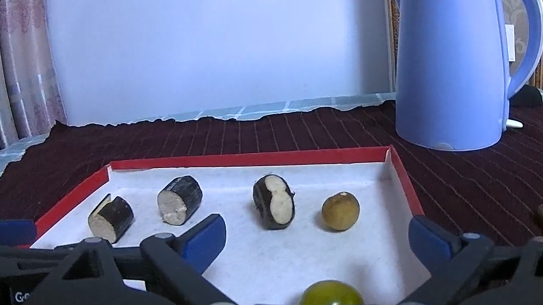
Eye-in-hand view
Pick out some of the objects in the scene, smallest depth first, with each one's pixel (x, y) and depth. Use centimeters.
- dark-skinned vegetable piece: [111, 218], 22.7 cm
- dark-skinned vegetable piece: [273, 198], 23.0 cm
- small brown longan fruit: [340, 211], 23.3 cm
- dark-skinned vegetable piece: [182, 196], 25.4 cm

